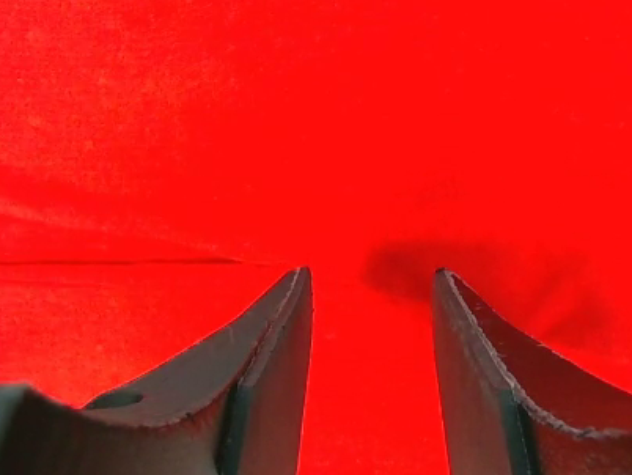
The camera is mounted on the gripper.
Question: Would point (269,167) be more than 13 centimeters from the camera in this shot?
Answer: Yes

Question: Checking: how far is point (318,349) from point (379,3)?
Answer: About 10.4 centimeters, straight-line.

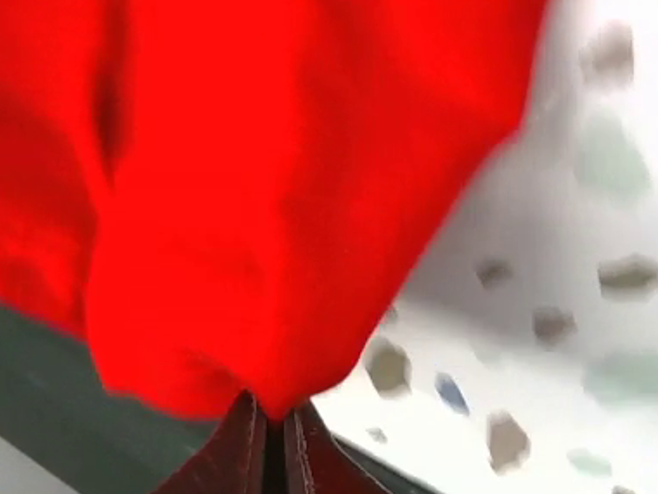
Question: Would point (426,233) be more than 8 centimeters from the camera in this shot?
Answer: Yes

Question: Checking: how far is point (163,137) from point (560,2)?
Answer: About 11.6 centimeters, straight-line.

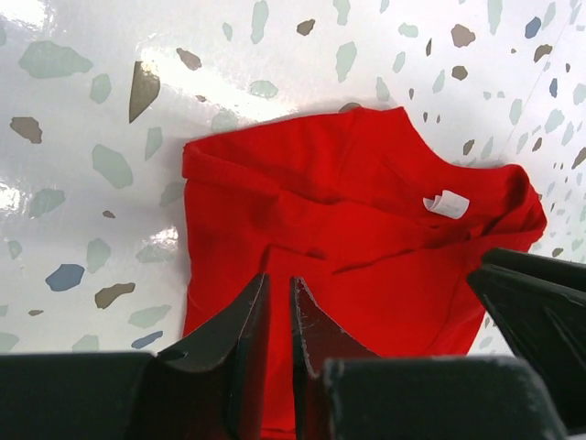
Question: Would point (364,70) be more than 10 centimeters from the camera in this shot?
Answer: Yes

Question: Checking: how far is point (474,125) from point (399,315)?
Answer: About 14.5 centimeters, straight-line.

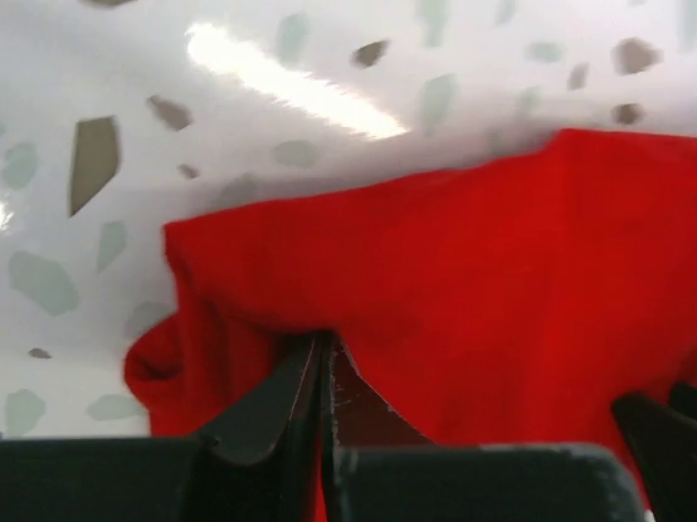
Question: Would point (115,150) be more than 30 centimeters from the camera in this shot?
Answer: No

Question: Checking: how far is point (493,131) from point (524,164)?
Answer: About 1.8 centimeters, straight-line.

